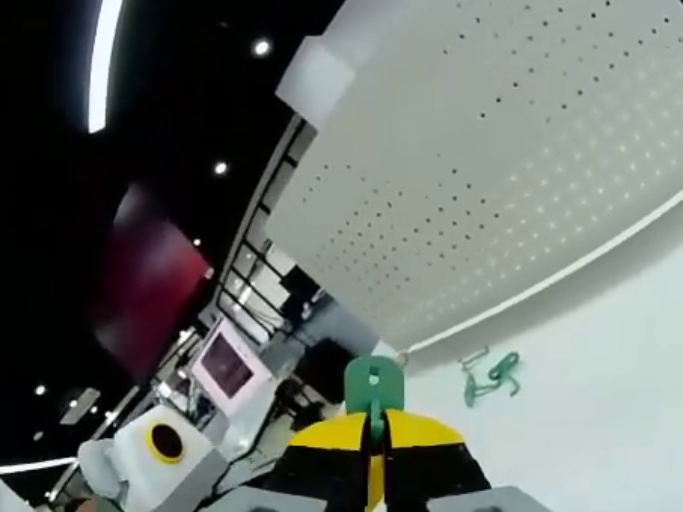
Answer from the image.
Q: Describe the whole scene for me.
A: A gripper with yellow and black fingers holds a green piece with a hole in it, near a pale board full of small holes. A few small green items lie on a white surface to the right. Behind them is a large indoor space with a dark ceiling, bright lights, a screen and railings, all seen at a tilt.
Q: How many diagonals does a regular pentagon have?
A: A regular pentagon has five diagonals.
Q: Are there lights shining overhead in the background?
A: Yes, there are.
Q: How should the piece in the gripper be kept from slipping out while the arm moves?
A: Keep the fingers closed and move slowly.
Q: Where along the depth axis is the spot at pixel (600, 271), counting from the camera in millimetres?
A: About 285 mm.
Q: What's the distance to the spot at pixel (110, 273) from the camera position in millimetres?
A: About 778 mm from the camera.
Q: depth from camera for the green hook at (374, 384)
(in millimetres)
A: Roughly 124 mm.
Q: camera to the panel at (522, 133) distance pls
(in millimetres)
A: Roughly 289 mm.
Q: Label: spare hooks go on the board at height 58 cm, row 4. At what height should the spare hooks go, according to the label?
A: The spare hooks should go at a height of 58 cm.
